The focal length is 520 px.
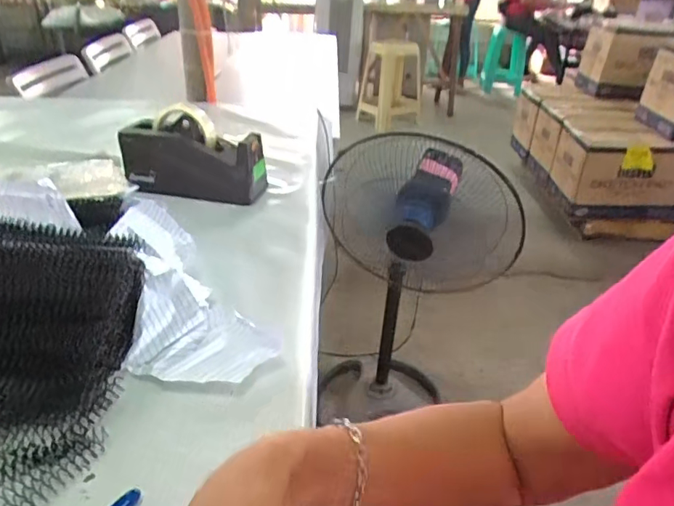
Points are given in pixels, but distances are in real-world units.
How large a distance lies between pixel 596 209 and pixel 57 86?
1.973 m

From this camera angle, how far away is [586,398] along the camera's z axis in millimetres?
280

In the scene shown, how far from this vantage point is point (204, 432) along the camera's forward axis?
0.397 metres

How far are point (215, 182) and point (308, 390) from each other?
1.203 feet

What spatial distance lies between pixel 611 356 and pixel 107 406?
1.142ft

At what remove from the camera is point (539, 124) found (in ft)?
7.047

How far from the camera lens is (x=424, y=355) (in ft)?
4.939

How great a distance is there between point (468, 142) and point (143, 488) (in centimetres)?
235.4

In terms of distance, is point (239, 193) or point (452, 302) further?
point (452, 302)

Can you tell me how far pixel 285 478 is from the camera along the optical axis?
23.2cm

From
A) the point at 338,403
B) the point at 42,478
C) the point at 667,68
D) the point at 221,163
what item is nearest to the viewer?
the point at 42,478

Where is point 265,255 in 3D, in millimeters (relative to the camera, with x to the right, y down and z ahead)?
(-87, 3, 629)

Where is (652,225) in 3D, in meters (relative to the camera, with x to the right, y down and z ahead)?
(1.271, -0.113, 2.093)

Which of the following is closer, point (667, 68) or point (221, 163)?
point (221, 163)

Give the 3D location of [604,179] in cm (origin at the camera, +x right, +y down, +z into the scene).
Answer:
(100.0, -27.5, 194.2)

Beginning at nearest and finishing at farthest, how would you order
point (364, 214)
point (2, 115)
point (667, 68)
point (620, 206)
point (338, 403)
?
point (364, 214), point (2, 115), point (338, 403), point (667, 68), point (620, 206)

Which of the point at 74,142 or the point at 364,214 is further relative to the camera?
the point at 74,142

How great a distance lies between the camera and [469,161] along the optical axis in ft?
2.932

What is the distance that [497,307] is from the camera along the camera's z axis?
1.629 meters

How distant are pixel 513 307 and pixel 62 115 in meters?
1.364

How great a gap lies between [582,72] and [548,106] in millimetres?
184

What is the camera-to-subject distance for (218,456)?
0.379m

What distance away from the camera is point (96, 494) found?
34.8 cm
